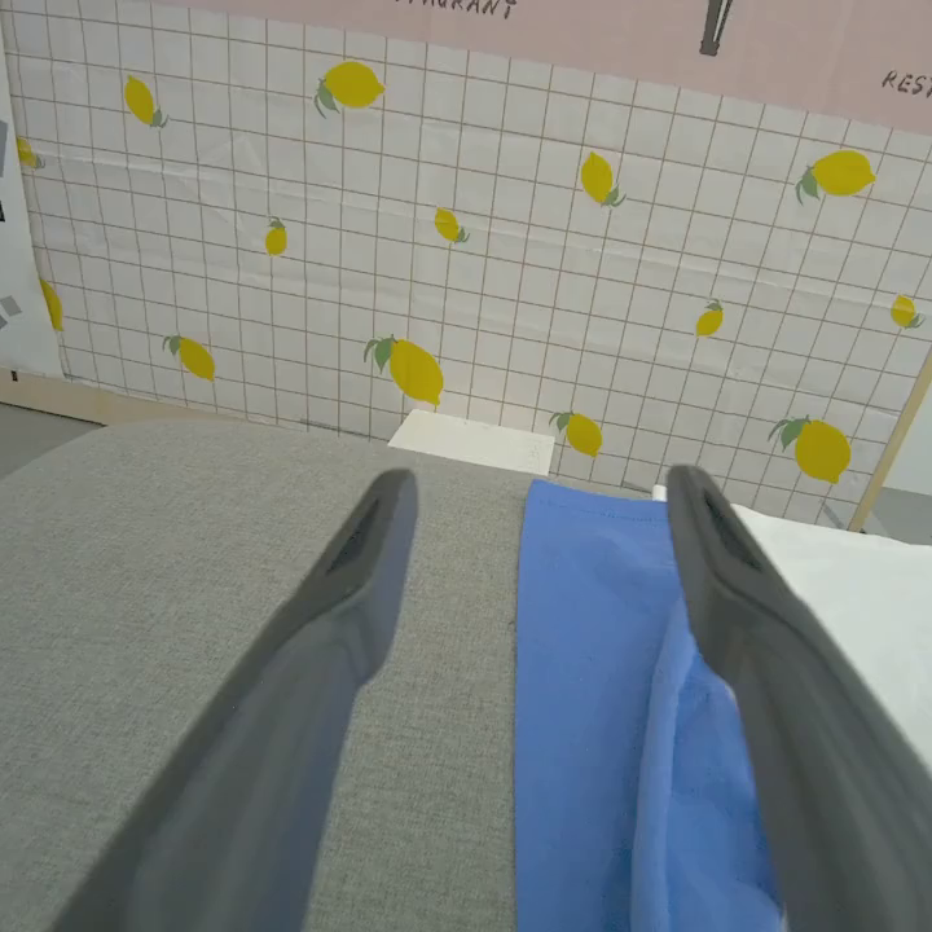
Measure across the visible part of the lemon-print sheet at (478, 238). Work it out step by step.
Actual size ~ 45.5 cm
Endpoints: (446, 414), (511, 59)
Size in pixels = sqrt((511 - 446)**2 + (414 - 59)**2) = 361 px
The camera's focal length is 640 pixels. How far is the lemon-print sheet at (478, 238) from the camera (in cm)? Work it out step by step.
Distance from the camera = focal length * actual size / size in pixels = 640 * 45.5 / 361 = 80.7 cm
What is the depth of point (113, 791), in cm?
19.5
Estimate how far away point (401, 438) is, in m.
0.860
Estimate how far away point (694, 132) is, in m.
0.726
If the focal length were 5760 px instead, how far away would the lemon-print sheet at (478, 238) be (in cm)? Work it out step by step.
Distance from the camera = focal length * actual size / size in pixels = 5760 * 45.5 / 361 = 726.0 cm
